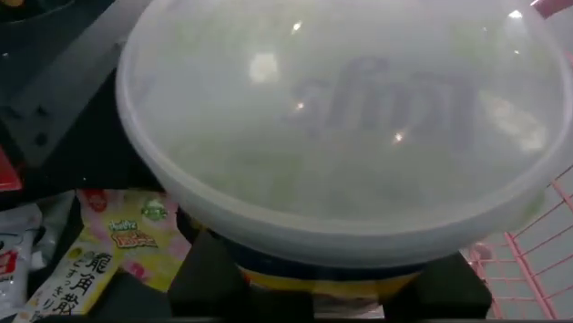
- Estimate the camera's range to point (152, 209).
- around 39.8 cm
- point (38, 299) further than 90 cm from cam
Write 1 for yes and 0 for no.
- 0
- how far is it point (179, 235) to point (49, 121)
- around 25.0 cm
